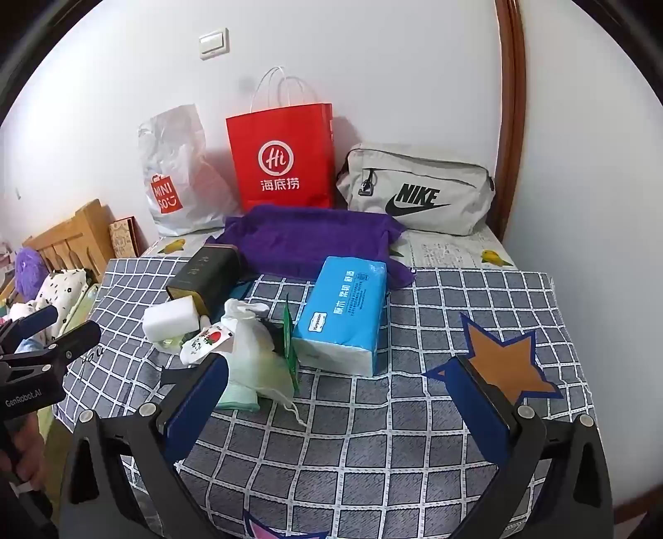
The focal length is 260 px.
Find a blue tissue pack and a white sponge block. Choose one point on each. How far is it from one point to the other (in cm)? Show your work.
Blue tissue pack: pixel (335, 336), depth ≈ 26.2 cm
White sponge block: pixel (171, 319), depth ≈ 28.6 cm
Difference across the image ≈ 21.8 cm
Depth difference = 28.6 - 26.2 = 2.4 cm
Distance = sqrt(difference across the image^2 + depth difference^2) = sqrt(21.8^2 + 2.4^2) = 21.9 cm
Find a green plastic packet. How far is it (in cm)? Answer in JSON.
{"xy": [289, 350], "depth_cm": 24.2}
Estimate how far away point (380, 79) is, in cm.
48.7
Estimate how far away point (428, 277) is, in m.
0.403
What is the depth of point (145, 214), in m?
0.736
